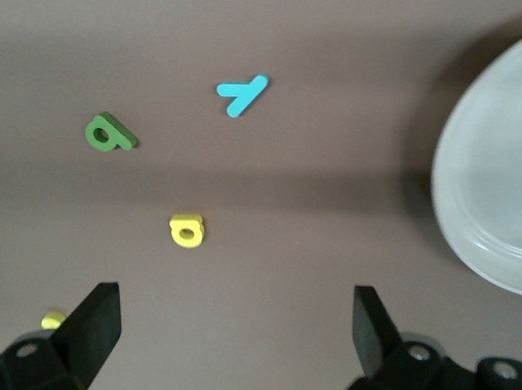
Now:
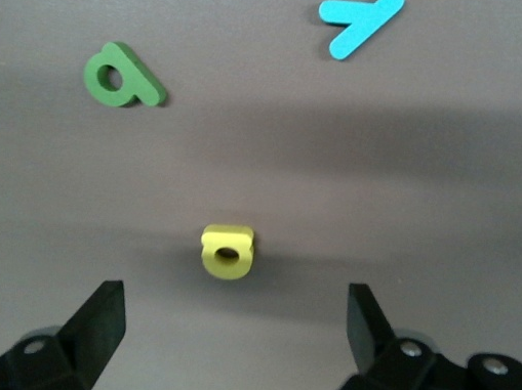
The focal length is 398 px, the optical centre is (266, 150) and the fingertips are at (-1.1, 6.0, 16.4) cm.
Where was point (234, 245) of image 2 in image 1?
[190, 227]
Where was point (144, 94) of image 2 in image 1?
[122, 143]
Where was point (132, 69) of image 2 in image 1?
[113, 129]
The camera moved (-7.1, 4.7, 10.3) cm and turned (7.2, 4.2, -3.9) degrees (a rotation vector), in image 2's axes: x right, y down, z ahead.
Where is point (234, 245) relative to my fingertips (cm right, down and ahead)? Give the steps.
In image 1: (190, 227)
Lens distortion: small
Without the rotation = (190, 227) rotated by (-7.2, -4.2, 3.9) degrees = (149, 276)
Parallax in x = 149 − 234 = -85 px
Pixels from centre = 149 − 266 = -117 px
Depth = (focal length × move right − pixels from centre × move ahead) ÷ parallax = (398 × (-7.1) − (-117) × 10.3) ÷ (-85) = (-2825.8 − (-1205.1)) ÷ (-85) = -1620.7 ÷ (-85) = 19.1 cm
Right of the camera = (x − centre x) × depth ÷ focal length = (234 − 266) × 19.1 ÷ 398 = -1.5 cm
Down from the camera = (y − centre y) × depth ÷ focal length = (245 − 150) × 19.1 ÷ 398 = 4.6 cm
Offset = (right, down, depth) − fingertips = (-1.5, 4.6, 19.1) − (-1.1, 6.0, 16.4) = (-0.4, -1.4, 2.7) cm
Between the fingers? no
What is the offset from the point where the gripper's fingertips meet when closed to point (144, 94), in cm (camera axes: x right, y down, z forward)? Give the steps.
In image 1: (122, 143)
Lens distortion: small
Without the rotation = (122, 143) rotated by (-7.2, -4.2, 3.9) degrees = (86, 183)
Parallax in y = 183 − 94 = 89 px
Pixels from centre = 183 − 150 = 33 px
Depth = (focal length × move down − pixels from centre × move ahead) ÷ parallax = (398 × 4.7 − 33 × 10.3) ÷ 89 = (1870.6 − 339.9) ÷ 89 = 1530.7 ÷ 89 = 17.2 cm
Right of the camera = (x − centre x) × depth ÷ focal length = (144 − 266) × 17.2 ÷ 398 = -5.3 cm
Down from the camera = (y − centre y) × depth ÷ focal length = (94 − 150) × 17.2 ÷ 398 = -2.4 cm
Offset = (right, down, depth) − fingertips = (-5.3, -2.4, 17.2) − (-1.1, 6.0, 16.4) = (-4.2, -8.4, 0.8) cm
Between the fingers? no
